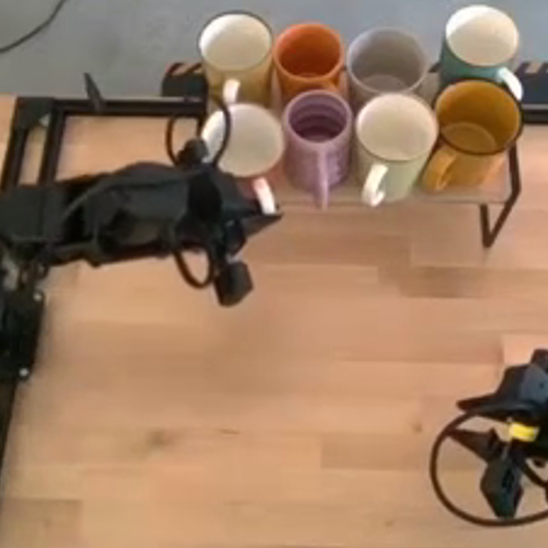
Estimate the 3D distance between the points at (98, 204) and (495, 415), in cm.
47.8
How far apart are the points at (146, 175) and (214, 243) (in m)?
0.139
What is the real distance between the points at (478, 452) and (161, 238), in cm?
40.1
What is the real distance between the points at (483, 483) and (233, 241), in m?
0.349
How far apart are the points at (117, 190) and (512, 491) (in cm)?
46.9
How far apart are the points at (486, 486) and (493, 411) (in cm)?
12.1
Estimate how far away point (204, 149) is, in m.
0.836
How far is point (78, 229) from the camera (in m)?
0.746
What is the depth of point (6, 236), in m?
0.713
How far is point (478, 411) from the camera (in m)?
0.854
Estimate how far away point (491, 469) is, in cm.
74.9
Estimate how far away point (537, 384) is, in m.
0.753
